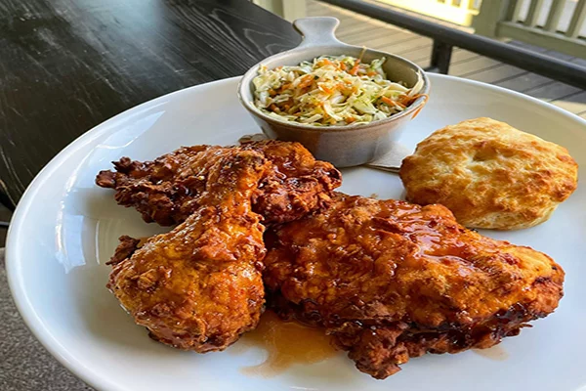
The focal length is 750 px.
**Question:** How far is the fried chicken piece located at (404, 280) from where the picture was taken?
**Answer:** 32.1 centimeters

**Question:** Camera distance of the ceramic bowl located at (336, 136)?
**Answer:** 40.0 centimeters

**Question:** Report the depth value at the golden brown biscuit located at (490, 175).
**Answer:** 37.8 centimeters

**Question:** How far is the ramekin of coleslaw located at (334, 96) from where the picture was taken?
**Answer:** 42.1 centimeters

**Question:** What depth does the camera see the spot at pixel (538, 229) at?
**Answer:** 38.0 centimeters

